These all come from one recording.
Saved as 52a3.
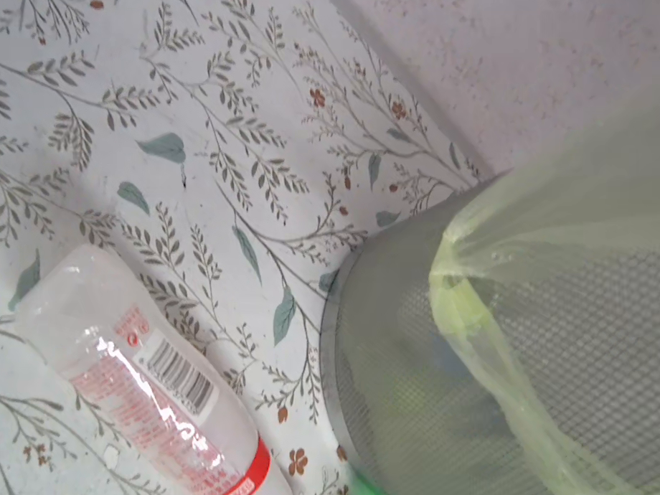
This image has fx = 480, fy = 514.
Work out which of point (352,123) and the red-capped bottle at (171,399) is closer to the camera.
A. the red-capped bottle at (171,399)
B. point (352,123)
A
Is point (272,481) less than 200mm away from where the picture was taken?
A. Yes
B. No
B
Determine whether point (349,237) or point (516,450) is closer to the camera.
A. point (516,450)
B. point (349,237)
A
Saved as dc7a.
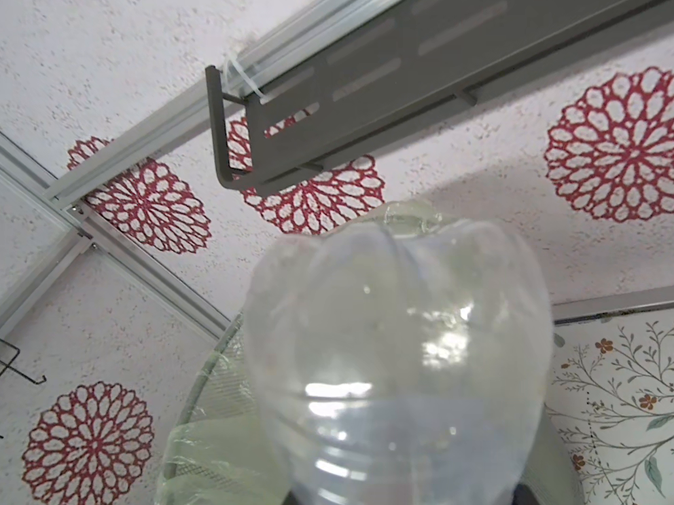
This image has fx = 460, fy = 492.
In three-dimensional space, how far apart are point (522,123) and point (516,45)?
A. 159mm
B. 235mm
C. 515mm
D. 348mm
A
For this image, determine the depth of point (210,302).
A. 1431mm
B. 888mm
B
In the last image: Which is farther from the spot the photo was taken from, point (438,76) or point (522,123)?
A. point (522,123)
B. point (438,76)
A
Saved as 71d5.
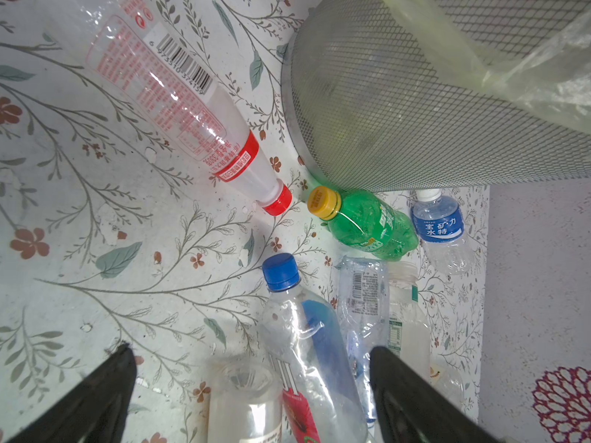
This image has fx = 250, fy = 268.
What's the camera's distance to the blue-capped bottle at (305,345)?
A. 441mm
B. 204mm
B
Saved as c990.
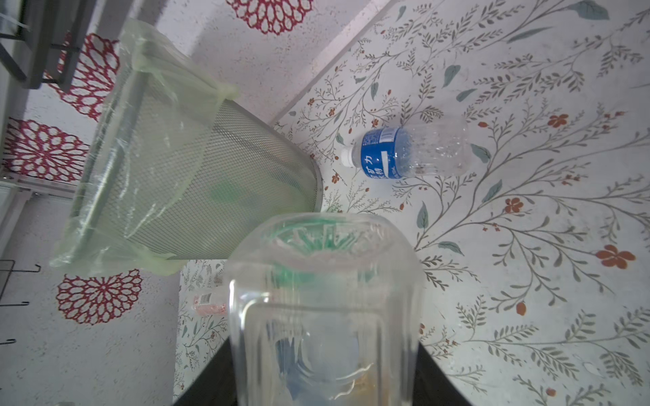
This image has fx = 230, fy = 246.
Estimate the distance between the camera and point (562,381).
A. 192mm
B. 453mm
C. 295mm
A
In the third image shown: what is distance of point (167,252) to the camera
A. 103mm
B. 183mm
B
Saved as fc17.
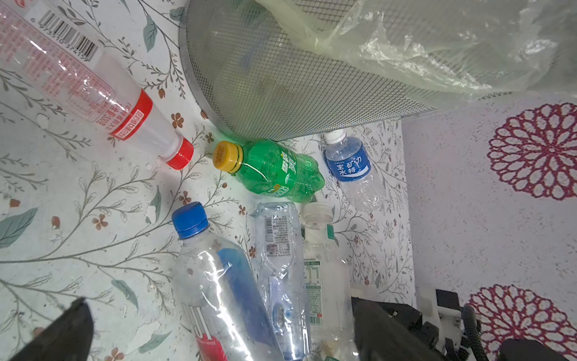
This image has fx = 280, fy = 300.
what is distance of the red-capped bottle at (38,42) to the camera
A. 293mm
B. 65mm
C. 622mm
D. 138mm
D
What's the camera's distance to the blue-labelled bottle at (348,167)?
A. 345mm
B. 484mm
B
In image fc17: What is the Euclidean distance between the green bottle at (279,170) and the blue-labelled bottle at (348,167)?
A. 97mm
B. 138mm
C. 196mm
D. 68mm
C
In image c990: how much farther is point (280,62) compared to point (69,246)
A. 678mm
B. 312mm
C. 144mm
B
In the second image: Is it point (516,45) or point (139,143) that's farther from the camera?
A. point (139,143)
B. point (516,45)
A
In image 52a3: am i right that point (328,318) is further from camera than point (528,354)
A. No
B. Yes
B
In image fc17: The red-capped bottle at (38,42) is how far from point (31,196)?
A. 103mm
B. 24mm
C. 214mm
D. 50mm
A
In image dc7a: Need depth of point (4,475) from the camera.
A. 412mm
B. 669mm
B
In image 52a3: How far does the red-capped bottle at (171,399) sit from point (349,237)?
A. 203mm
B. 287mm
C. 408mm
A
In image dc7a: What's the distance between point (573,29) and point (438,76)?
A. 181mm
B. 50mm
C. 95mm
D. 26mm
C
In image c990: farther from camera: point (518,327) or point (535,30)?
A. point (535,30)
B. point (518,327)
A
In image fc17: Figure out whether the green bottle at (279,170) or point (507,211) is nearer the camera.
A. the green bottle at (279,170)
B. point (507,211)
A
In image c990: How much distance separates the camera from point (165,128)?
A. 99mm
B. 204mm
B
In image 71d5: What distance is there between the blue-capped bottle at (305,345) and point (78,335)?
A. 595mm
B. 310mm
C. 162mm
C
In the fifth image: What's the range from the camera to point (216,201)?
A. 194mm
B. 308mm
B
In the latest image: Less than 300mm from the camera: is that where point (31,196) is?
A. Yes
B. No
A
